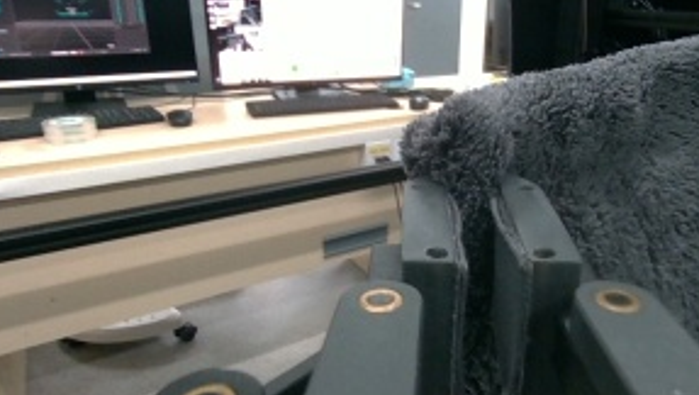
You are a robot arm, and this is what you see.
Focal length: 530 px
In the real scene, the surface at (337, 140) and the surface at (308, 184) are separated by thirty-six centimetres, point to point.
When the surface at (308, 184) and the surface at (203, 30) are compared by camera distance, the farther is the surface at (203, 30).
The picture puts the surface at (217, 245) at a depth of one hundred thirty-eight centimetres.
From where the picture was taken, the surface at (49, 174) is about one hundred twelve centimetres away.
